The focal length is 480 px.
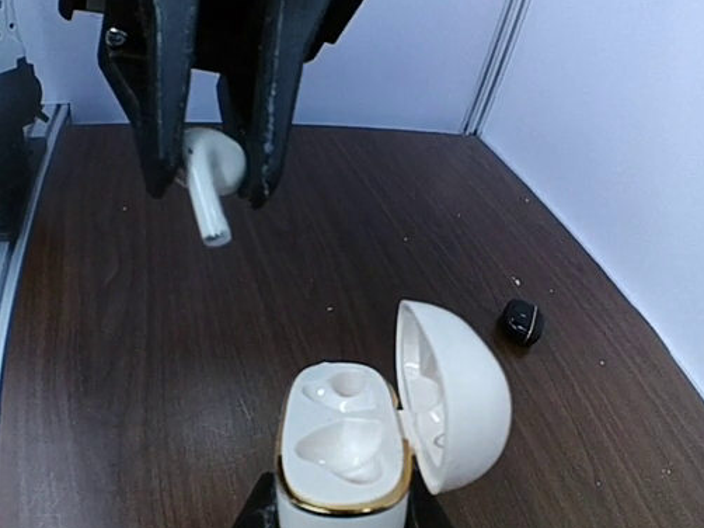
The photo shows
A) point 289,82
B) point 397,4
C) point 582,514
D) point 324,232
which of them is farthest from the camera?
point 397,4

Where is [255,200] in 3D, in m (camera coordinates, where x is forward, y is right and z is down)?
(0.105, -0.022, -0.014)

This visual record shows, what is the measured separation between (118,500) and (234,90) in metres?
0.269

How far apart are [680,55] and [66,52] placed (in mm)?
846

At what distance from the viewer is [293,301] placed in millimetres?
434

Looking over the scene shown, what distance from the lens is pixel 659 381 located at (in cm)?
46.5

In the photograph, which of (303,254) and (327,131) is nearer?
(303,254)

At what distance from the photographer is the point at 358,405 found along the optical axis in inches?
3.35

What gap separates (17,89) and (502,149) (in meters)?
0.767

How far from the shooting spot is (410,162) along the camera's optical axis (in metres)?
0.692

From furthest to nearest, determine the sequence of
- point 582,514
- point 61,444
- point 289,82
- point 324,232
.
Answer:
point 324,232, point 582,514, point 61,444, point 289,82

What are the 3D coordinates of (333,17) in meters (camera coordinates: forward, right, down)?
(0.158, -0.006, -0.090)

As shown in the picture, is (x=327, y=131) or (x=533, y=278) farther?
(x=327, y=131)

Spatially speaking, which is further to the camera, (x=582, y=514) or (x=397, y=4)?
(x=397, y=4)

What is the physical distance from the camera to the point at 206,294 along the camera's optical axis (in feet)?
1.356

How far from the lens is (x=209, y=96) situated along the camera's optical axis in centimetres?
64.8

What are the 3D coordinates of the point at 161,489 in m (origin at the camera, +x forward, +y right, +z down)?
(0.275, -0.124, 0.151)

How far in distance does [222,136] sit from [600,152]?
0.678 meters

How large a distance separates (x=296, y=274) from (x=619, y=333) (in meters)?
0.389

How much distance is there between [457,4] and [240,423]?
71.5 cm

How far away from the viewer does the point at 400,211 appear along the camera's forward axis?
58.5 cm

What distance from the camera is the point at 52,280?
37.3 centimetres

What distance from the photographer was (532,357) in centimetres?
45.0
